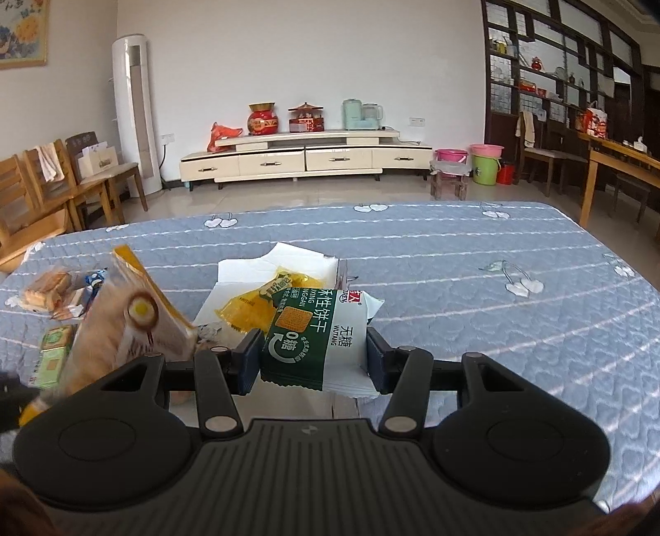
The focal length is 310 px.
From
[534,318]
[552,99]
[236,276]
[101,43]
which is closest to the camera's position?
[534,318]

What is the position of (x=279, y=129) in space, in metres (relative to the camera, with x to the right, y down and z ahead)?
(-0.312, -1.130, 2.366)

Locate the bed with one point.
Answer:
(474, 264)

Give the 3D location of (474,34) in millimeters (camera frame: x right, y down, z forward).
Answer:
(1347, -1991, 1814)

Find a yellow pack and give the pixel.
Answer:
[248,306]

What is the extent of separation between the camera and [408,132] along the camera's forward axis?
92.39 inches

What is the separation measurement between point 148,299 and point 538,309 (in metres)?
0.362

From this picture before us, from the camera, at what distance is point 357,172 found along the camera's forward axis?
2364mm

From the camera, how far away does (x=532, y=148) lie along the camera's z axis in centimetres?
209.5

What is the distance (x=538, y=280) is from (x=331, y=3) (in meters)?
2.546

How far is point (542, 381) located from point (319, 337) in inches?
8.45

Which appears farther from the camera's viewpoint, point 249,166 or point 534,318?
point 249,166

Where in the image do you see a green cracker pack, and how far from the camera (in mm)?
[316,334], 127 mm

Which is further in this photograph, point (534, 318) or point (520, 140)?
point (520, 140)

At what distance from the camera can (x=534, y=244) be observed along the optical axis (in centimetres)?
40.7

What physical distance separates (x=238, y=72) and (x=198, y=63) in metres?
0.366

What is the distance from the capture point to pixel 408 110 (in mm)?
2245

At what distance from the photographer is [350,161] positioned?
7.611 feet

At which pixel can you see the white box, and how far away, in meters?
(243,267), 0.361 meters

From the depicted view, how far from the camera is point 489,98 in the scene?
2119 millimetres

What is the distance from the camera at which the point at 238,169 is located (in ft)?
7.689
